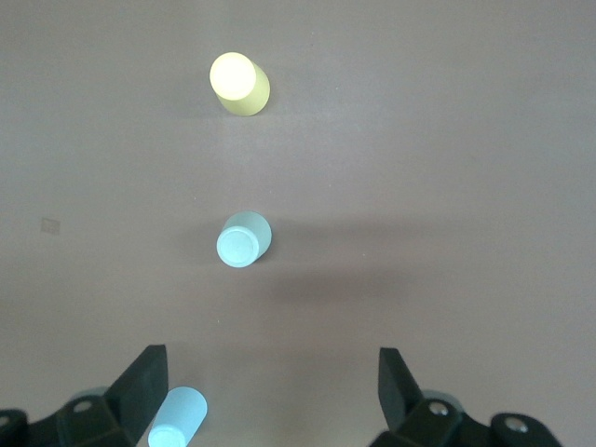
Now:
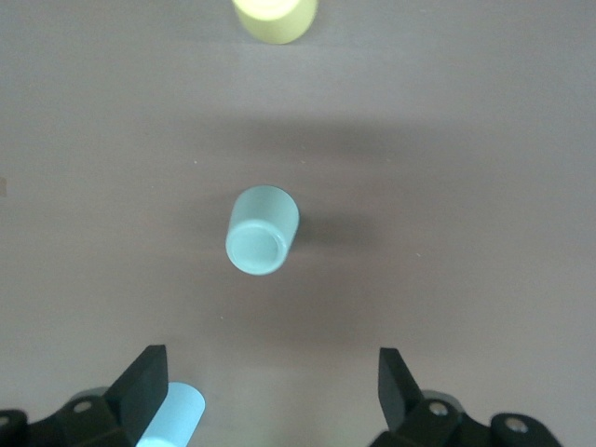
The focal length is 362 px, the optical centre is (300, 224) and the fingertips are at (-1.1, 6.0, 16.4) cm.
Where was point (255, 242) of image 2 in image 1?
[236, 241]
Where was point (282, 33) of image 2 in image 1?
[248, 108]
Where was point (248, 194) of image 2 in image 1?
[233, 216]
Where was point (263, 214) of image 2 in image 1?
[242, 223]
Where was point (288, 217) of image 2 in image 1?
[261, 228]
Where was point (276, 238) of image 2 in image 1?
[251, 238]
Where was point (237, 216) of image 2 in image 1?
[225, 228]
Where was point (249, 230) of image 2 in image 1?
[232, 233]
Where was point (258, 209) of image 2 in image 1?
[239, 221]
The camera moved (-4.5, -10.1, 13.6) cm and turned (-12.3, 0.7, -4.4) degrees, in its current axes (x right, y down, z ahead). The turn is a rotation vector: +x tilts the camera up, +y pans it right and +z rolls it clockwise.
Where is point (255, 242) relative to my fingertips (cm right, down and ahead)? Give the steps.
Same point in image 1: (236, 241)
Lens distortion: small
With the camera's turn undone = (236, 241) rotated by (12.3, -0.7, 4.4) degrees = (232, 157)
Parallax in y = 157 - 242 = -85 px
Pixels from centre = 157 - 224 = -67 px
Depth = (focal length × move down - pixels from centre × move ahead) / parallax = (362 × (-10.1) - (-67) × 13.6) / (-85) = (-3656.2 - (-911.2)) / (-85) = -2745 / (-85) = 32.3 cm
Right of the camera = (x - centre x) × depth / focal length = (255 - 300) × 32.3 / 362 = -4.0 cm
Down from the camera = (y - centre y) × depth / focal length = (242 - 224) × 32.3 / 362 = 1.6 cm
Offset = (right, down, depth) - fingertips = (-4.0, 1.6, 32.3) - (-1.1, 6.0, 16.4) = (-2.9, -4.4, 15.9) cm
Would closing now pinch that exact spot? no
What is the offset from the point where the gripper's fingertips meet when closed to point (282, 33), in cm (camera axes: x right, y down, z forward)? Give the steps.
Same point in image 1: (248, 108)
Lens distortion: small
With the camera's turn undone = (248, 108) rotated by (12.3, -0.7, 4.4) degrees = (251, 10)
Parallax in x = 251 - 282 = -31 px
Pixels from centre = 251 - 300 = -49 px
Depth = (focal length × move right - pixels from centre × move ahead) / parallax = (362 × (-4.5) - (-49) × 13.6) / (-31) = (-1629 - (-666.4)) / (-31) = -962.6 / (-31) = 31.1 cm
Right of the camera ≈ -1.5 cm
Down from the camera ≈ -16.7 cm
Offset = (right, down, depth) - fingertips = (-1.5, -16.7, 31.1) - (-1.1, 6.0, 16.4) = (-0.4, -22.7, 14.7) cm
Would closing now pinch that exact spot? no
